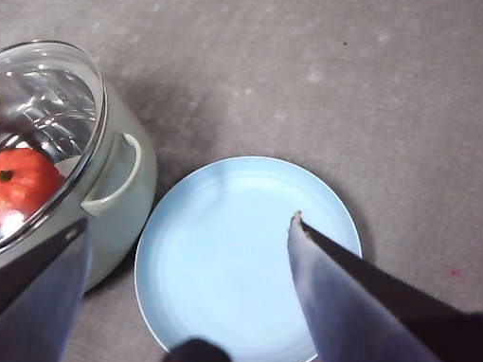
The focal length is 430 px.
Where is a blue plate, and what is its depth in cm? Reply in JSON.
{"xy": [243, 251], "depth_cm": 39.7}
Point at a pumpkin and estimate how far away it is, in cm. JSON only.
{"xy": [16, 182], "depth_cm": 39.7}
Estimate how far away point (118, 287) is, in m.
0.421
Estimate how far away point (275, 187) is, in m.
0.416
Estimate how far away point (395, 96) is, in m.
0.435
